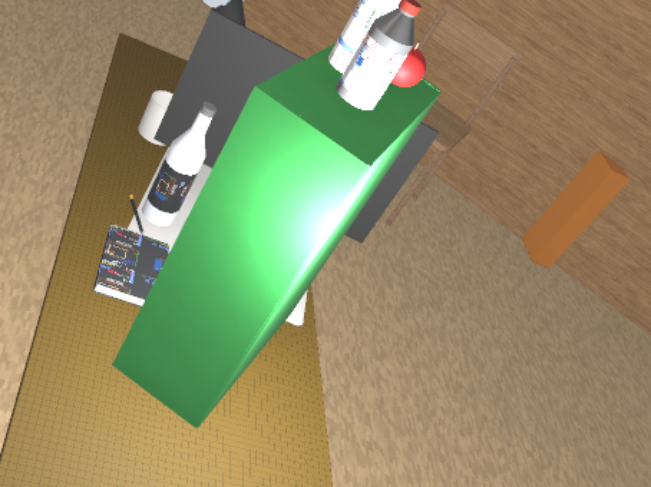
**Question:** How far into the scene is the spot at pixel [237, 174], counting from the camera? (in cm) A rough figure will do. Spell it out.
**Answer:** One hundred nine centimetres.

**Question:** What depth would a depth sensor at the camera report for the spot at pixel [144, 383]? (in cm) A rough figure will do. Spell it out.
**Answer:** One hundred thirty-three centimetres.

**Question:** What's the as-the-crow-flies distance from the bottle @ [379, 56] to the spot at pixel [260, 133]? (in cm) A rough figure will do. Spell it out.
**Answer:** Twenty centimetres.

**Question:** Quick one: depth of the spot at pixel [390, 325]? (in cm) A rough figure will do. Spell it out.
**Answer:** Two hundred ninety-four centimetres.

